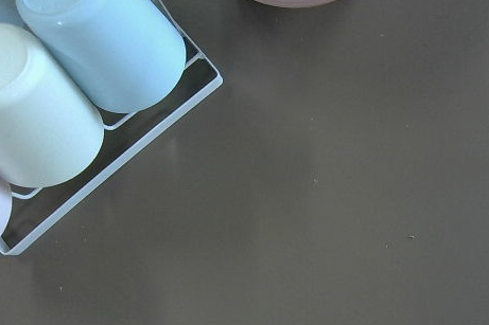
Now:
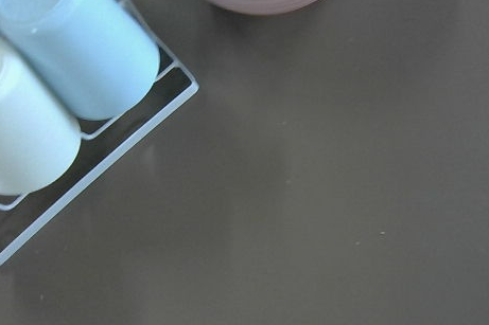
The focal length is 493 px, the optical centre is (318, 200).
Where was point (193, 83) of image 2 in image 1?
[218, 75]
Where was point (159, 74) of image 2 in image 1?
[185, 67]
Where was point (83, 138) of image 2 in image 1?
[105, 129]
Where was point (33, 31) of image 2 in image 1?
[58, 23]
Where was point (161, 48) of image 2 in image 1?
[186, 39]
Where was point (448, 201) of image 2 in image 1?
[480, 205]
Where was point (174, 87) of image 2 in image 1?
[199, 79]
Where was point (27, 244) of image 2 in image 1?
[47, 237]
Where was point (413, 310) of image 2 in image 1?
[440, 318]
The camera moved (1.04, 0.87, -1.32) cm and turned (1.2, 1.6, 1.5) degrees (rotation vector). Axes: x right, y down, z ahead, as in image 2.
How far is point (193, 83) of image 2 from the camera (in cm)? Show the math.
Same point in image 1: (218, 75)
Lens distortion: small
Without the rotation = (218, 75) rotated by (-1.2, -1.6, -1.5) degrees = (201, 88)
Parallax in x = 201 - 193 = 8 px, too small to triangulate
Estimated depth ≈ 42.7 cm
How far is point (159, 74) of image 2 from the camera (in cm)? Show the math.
Same point in image 1: (185, 67)
Lens distortion: small
Without the rotation = (185, 67) rotated by (-1.2, -1.6, -1.5) degrees = (168, 81)
Parallax in x = 168 - 159 = 9 px, too small to triangulate
Estimated depth ≈ 42.6 cm
